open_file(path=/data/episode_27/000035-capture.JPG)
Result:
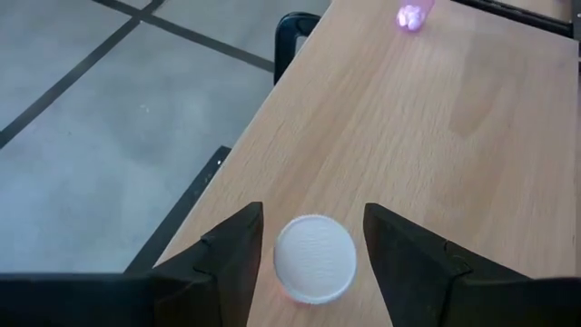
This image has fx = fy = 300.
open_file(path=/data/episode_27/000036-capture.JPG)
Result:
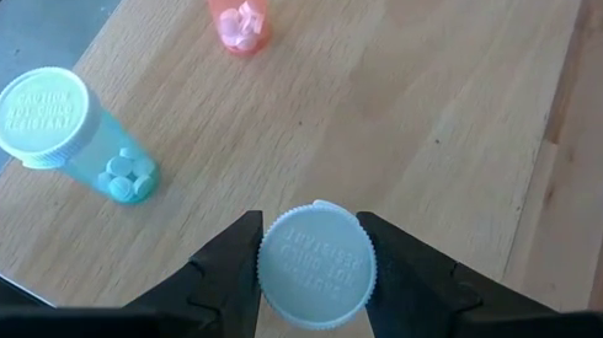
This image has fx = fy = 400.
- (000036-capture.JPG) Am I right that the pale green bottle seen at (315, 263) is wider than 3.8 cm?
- Nope
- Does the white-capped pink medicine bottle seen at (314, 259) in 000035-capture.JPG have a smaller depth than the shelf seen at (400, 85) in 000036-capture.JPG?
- Yep
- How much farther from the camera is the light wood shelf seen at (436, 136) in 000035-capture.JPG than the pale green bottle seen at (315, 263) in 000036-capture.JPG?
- 9.8 cm
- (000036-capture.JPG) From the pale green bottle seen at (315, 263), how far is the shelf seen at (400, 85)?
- 10.7 cm
